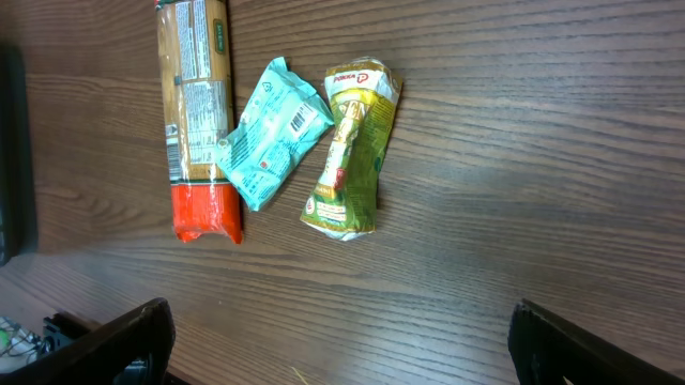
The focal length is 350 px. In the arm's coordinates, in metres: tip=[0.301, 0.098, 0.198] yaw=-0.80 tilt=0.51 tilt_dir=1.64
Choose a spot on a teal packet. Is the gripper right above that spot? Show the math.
Teal packet: at (286, 118)
Going straight down, the gripper lands at: (440, 209)
Offset right in the image ≈ -0.133 m
Offset up in the image ≈ 0.077 m
Image right, in the arm's axes = (cos(yaw), sin(yaw)) = (cos(-0.80), sin(-0.80)) = (0.697, -0.717)
Image up, in the arm's axes = (-sin(yaw), cos(yaw)) = (0.717, 0.697)
Move = offset right · image right + offset up · image up = -0.133 · (0.697, -0.717) + 0.077 · (0.717, 0.697) = (-0.037, 0.149) m
Goal = tip + move = (0.301, 0.098) + (-0.037, 0.149) = (0.264, 0.247) m
Distance to move = √((-0.037)² + 0.149²) = 0.154 m
Lined up (within 0.02 m)? 0.154 ≥ 0.02, so no
